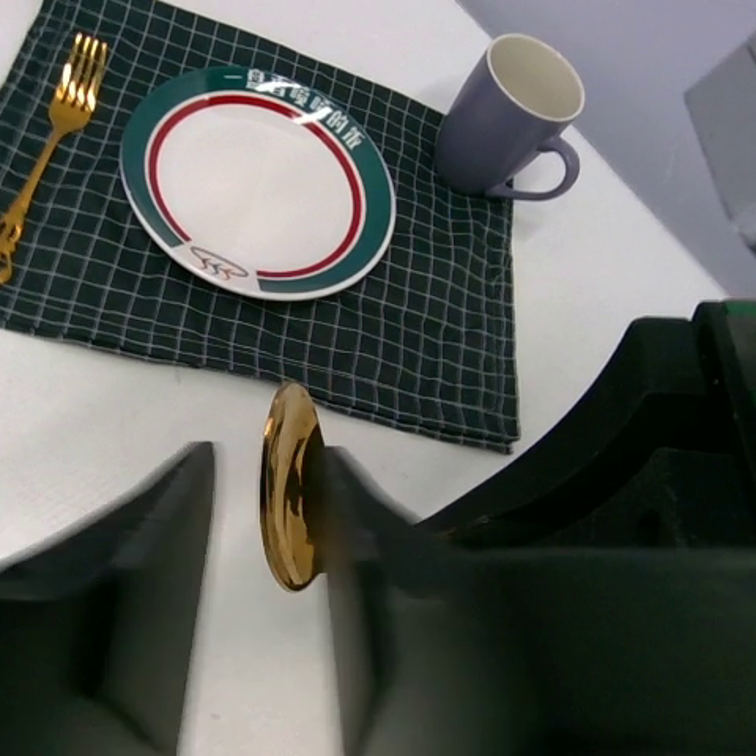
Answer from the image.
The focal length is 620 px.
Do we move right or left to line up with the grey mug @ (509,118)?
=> right
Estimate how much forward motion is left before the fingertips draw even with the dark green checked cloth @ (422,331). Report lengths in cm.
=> 23.5
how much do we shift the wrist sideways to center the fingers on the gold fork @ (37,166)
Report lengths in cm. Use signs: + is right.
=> -16.3
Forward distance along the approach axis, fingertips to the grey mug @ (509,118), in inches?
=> 13.5
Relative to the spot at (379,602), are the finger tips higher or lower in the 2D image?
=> higher
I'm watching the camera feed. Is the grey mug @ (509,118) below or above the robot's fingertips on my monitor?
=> above
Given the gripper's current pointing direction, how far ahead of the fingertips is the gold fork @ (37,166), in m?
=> 0.286
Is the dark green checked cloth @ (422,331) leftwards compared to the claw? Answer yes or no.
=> no
